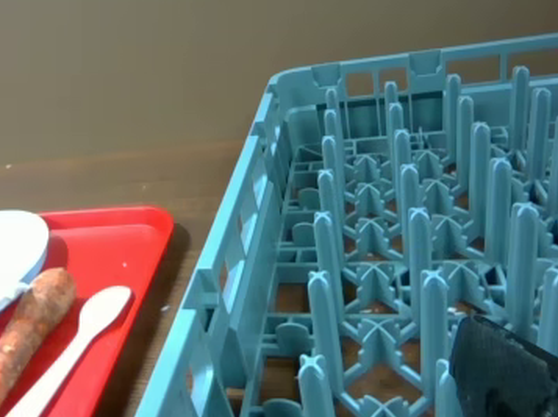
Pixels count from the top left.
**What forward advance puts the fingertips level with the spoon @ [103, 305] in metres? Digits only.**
0.238

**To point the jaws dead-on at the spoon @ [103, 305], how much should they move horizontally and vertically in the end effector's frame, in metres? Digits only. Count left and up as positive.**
+0.086, -0.200

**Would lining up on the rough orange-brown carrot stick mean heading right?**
no

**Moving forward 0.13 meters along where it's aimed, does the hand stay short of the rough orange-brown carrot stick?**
yes

